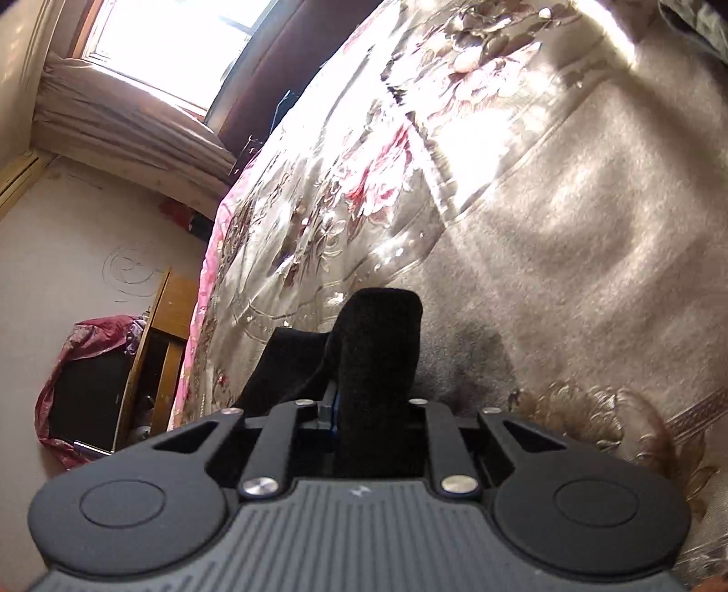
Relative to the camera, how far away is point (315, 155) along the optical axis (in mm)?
458

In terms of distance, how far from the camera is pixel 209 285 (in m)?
0.93

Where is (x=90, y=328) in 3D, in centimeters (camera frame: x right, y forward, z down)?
(-135.4, 131.1, 11.8)

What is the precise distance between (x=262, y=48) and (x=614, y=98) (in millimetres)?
2150

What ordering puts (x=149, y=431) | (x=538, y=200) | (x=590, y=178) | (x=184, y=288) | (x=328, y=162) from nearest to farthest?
(x=590, y=178)
(x=538, y=200)
(x=328, y=162)
(x=149, y=431)
(x=184, y=288)

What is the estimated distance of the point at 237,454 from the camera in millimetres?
73

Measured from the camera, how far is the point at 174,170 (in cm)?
189.9

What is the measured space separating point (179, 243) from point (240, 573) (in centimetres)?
251.0

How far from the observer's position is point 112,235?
177.8 cm

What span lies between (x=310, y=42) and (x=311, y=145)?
1.53 m

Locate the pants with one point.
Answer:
[377,345]

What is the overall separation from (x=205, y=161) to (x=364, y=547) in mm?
2311

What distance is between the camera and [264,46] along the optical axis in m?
1.54

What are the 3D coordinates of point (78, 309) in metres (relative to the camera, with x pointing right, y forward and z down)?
(-1.574, 1.415, 0.026)

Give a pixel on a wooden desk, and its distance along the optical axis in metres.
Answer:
(159,342), 1.263 metres

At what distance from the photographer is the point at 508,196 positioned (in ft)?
0.48

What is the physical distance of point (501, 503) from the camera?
48 millimetres

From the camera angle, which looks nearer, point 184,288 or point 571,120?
point 571,120

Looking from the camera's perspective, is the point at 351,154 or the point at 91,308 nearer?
the point at 351,154
